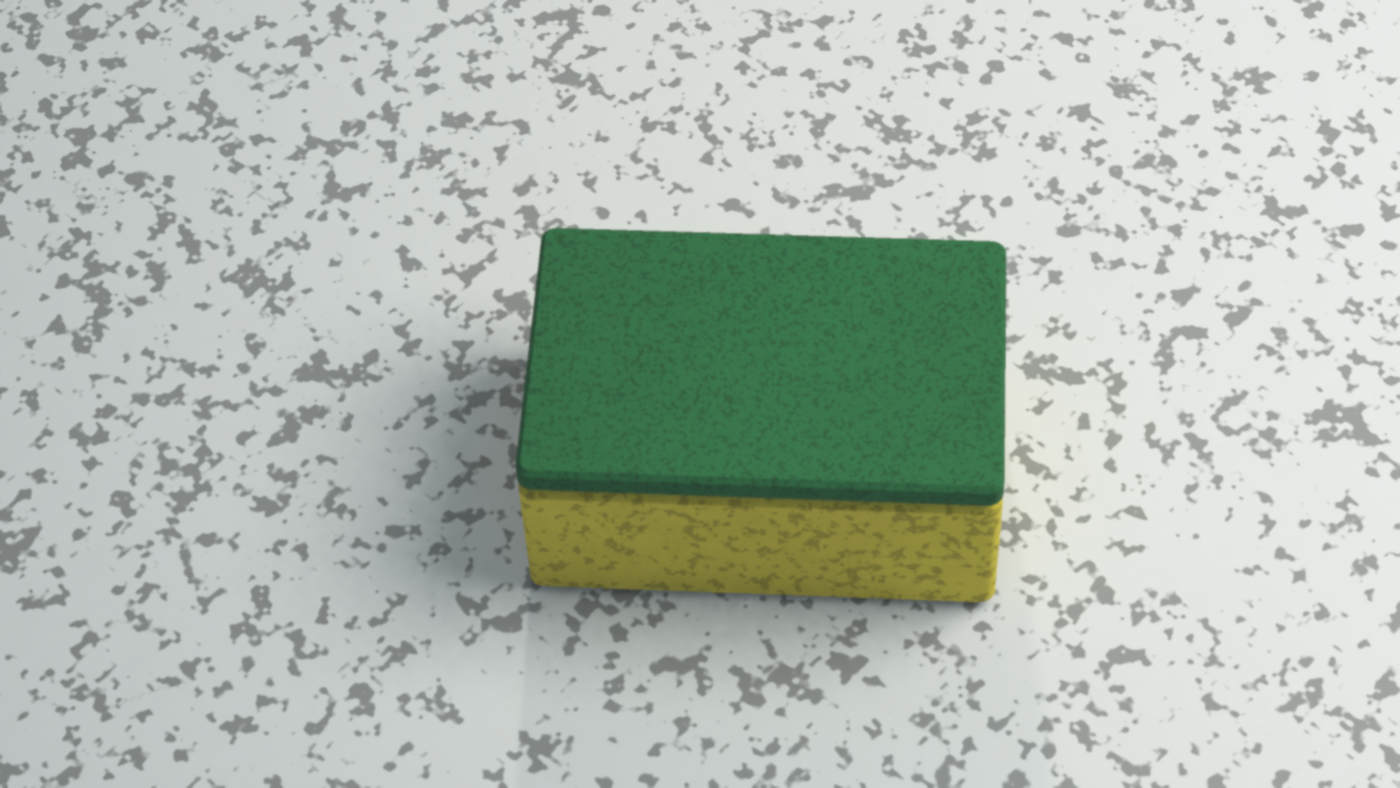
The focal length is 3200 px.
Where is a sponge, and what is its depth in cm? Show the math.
Pixel: (765, 414)
Endpoints: (522, 407), (1004, 421)
Size in pixels = √((1004 − 522)² + (421 − 407)²) = 482 px
Physical size ≈ 8.8 cm
Depth = focal length × physical size / size in pixels = 3200 × 8.8 / 482 = 58.4 cm
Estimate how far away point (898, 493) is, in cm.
57.3
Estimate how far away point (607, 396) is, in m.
0.585
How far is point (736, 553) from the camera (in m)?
0.593
